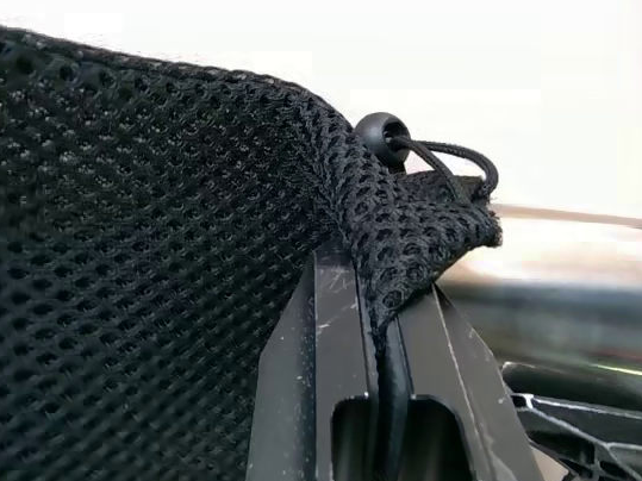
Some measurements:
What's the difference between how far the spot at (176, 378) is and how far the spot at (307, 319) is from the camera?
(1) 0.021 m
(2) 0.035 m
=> (2)
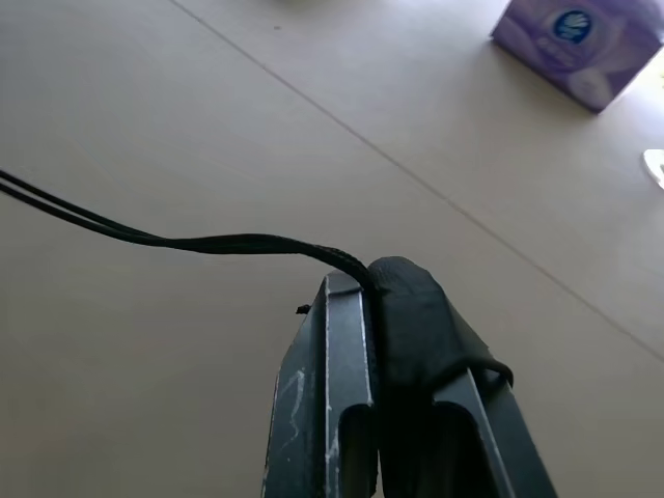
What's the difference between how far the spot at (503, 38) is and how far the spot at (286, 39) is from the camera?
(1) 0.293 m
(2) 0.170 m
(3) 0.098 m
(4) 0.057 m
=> (3)
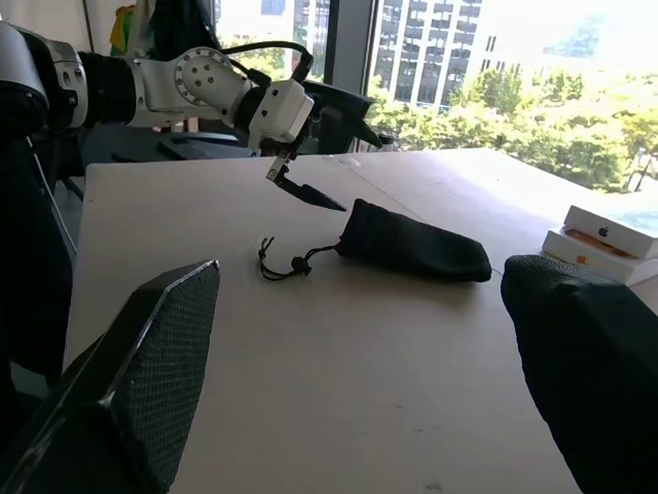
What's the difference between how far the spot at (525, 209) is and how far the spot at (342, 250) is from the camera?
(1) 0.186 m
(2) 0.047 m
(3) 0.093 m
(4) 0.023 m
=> (1)
